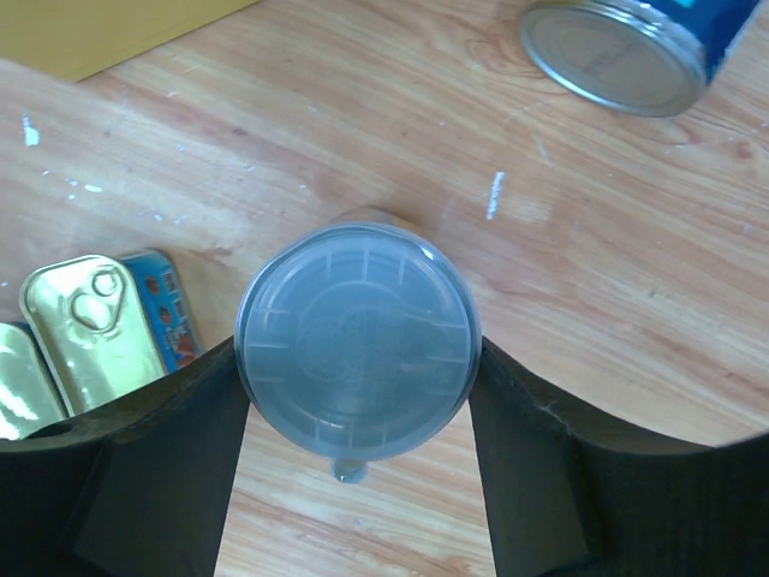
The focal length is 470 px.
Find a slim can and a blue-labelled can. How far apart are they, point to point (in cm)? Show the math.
Slim can: at (30, 402), depth ≈ 22.7 cm
Blue-labelled can: at (644, 59), depth ≈ 18.1 cm
Gap in the image plane ≈ 31.2 cm
Depth gap = 22.7 - 18.1 = 4.6 cm
Straight-line distance = √(gap in the image plane² + depth gap²) = √(31.2² + 4.6²) = 31.5 cm
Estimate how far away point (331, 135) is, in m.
0.249
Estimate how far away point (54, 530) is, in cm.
6.1
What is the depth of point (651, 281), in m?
0.263
